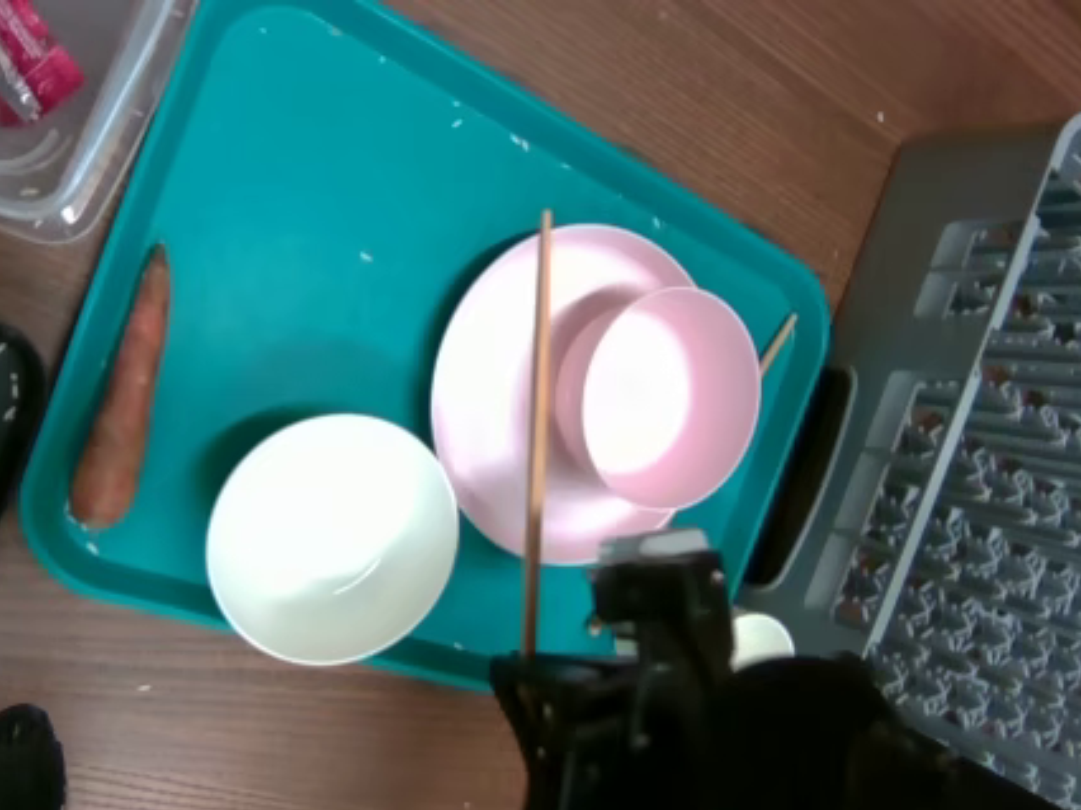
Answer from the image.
Q1. What depth would a depth sensor at the camera report for the white bowl @ (333,534) in metres?
A1. 0.407 metres

Q2. Edge to edge, how wide is the white bowl @ (333,534) in metres?
A2. 0.118 metres

